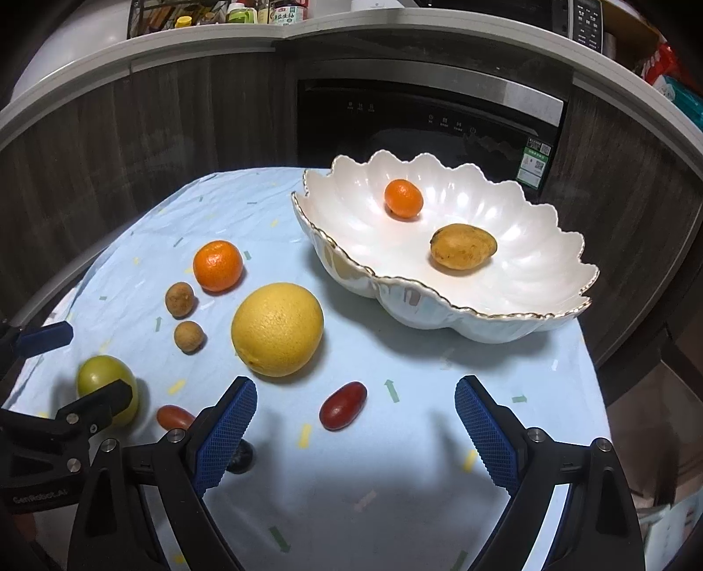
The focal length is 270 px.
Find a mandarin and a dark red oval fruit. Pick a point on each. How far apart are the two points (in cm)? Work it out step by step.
Mandarin: pixel (217, 266), depth ≈ 19.6 cm
Dark red oval fruit: pixel (342, 411), depth ≈ 13.9 cm
Gap across the image ≈ 13.6 cm
Depth gap = 19.6 - 13.9 = 5.7 cm
Straight-line distance = √(gap across the image² + depth gap²) = √(13.6² + 5.7²) = 14.7 cm
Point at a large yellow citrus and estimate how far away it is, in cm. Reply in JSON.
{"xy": [278, 330], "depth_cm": 13.6}
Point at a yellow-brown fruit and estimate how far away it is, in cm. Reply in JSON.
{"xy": [462, 251], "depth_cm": 21.3}
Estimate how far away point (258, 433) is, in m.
0.136
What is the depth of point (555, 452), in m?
0.055
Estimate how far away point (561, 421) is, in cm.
13.6
